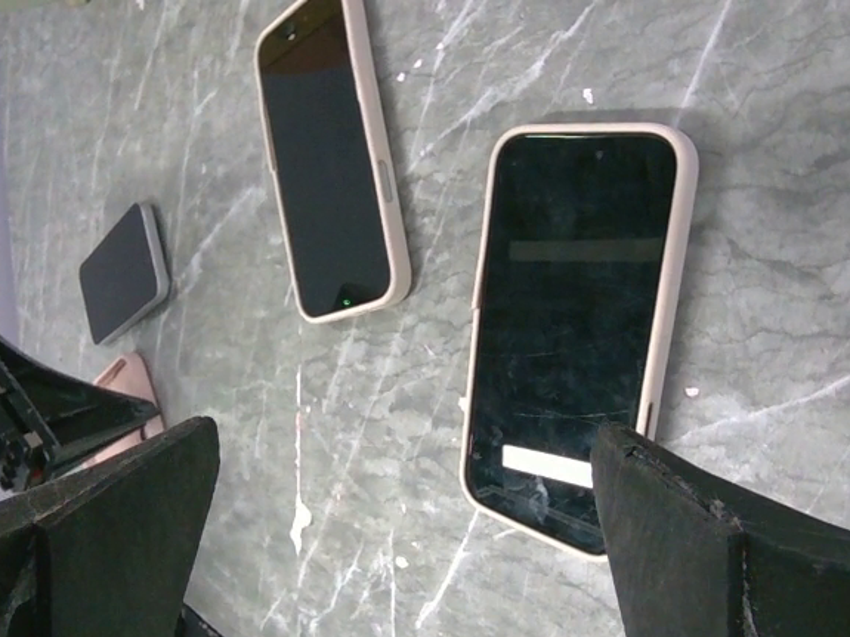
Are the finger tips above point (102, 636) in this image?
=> yes
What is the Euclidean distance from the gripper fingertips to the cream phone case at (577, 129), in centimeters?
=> 12.6 cm
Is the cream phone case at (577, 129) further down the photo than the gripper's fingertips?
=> no
